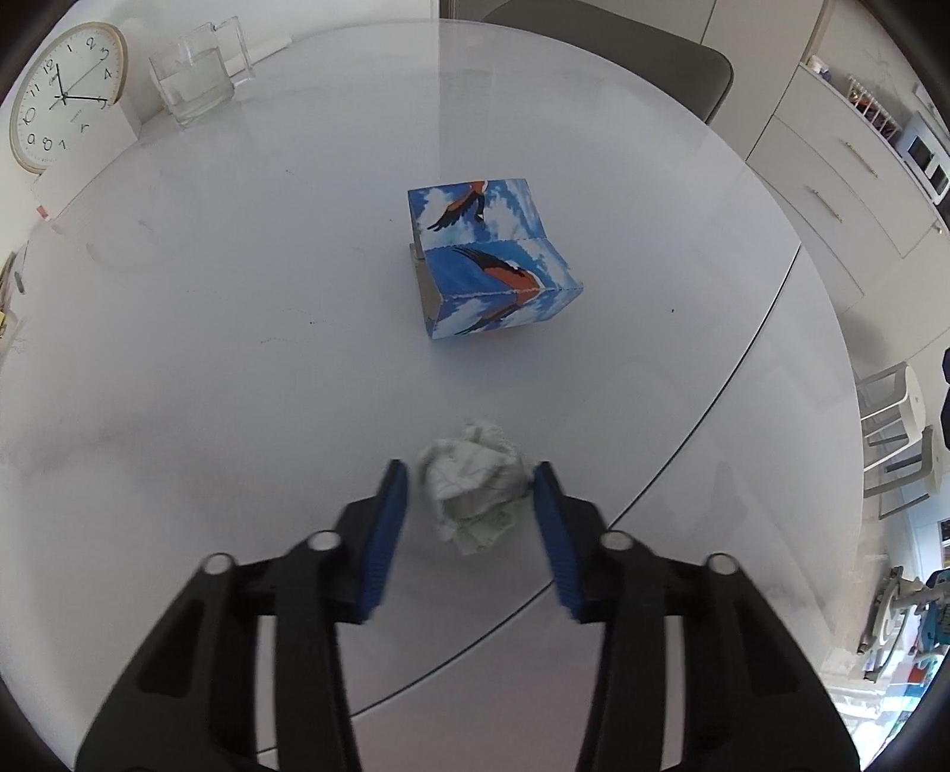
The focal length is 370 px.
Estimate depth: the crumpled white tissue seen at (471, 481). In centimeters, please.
About 10.7 centimeters
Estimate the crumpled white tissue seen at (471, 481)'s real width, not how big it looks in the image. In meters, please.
About 0.035 meters
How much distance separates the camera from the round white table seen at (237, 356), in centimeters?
About 14.4 centimeters
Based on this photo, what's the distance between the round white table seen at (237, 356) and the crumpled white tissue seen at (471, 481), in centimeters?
About 12.2 centimeters
